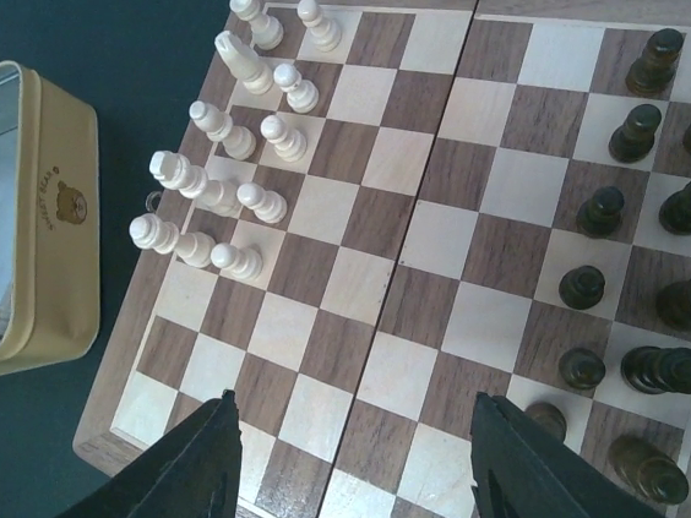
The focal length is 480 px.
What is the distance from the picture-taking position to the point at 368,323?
212 mm

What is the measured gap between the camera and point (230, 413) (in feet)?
0.29

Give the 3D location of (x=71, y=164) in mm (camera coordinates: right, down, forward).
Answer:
(-172, -59, 298)

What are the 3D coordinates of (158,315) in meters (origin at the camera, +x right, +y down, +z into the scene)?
(-0.099, 0.030, 0.252)

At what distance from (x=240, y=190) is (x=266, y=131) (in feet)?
0.10

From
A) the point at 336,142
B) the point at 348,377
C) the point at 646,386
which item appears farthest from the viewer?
the point at 336,142

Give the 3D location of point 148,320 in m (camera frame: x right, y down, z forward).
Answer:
(-0.105, 0.033, 0.254)

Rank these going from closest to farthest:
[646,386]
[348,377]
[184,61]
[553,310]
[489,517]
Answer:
[489,517]
[646,386]
[553,310]
[348,377]
[184,61]

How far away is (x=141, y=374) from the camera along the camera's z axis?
24.8 cm

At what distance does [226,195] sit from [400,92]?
9.9 centimetres

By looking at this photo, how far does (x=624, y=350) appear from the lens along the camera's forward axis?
17.8 cm

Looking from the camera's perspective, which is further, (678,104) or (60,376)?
(60,376)

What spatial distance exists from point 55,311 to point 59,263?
2.9cm

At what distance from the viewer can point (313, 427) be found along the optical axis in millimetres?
211

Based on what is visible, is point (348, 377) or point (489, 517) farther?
point (348, 377)

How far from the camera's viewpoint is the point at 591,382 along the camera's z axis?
0.16m

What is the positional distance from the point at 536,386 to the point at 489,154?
0.323 feet

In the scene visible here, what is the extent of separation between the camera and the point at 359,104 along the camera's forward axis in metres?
0.24

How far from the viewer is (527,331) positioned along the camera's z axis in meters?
0.19

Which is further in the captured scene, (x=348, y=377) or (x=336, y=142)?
(x=336, y=142)

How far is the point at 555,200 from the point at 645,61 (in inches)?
2.36

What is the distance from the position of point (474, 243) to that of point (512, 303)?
0.03 m

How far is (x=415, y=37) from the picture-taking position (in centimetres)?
23.4
